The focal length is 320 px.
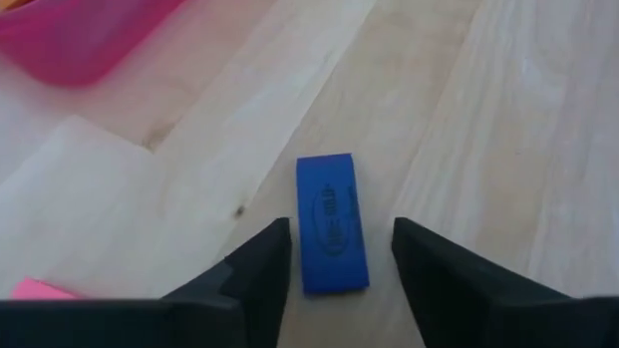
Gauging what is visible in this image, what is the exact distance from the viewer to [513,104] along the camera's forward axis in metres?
0.118

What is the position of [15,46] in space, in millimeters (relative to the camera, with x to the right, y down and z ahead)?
(-112, -48, 124)

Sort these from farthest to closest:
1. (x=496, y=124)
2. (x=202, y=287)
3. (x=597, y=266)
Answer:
(x=496, y=124) → (x=597, y=266) → (x=202, y=287)

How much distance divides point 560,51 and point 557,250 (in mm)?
82

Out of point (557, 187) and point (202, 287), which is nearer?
point (202, 287)

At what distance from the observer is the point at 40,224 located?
111mm

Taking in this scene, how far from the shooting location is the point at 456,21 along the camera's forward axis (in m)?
0.136

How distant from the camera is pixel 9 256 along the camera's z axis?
107 millimetres

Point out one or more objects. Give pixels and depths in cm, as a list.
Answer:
- table [511,125]: 11.4 cm

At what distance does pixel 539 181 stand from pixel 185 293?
0.111m

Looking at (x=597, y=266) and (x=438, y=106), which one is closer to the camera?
(x=597, y=266)

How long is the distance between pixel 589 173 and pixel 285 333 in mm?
111

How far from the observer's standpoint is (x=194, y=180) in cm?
11.4

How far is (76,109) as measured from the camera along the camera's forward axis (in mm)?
130

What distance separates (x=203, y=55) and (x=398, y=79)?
0.267ft

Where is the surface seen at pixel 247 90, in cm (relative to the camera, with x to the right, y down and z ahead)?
(-2.4, -3.3, 12.8)

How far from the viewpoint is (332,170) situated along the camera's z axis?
10.5 cm

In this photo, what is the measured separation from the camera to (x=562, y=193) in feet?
0.337
